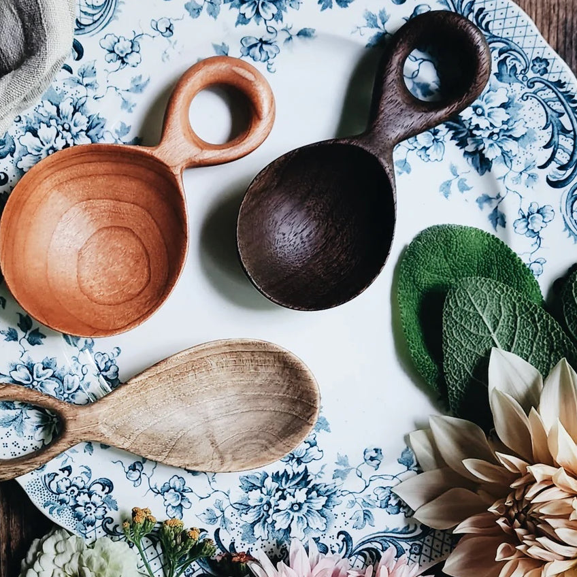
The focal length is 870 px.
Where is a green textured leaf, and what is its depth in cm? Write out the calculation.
Location: (437, 279)
Edge pixels: (406, 341), (490, 236)
Span in pixels = √((490 - 406)² + (341 - 236)²) = 134 px
Real span ≈ 4.7 cm
Distance from the camera = focal length · real span / span in pixels = 870 · 4.7 / 134 = 30.5 cm
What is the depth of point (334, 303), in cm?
30.0
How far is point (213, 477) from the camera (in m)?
0.310
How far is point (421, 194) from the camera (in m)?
0.312
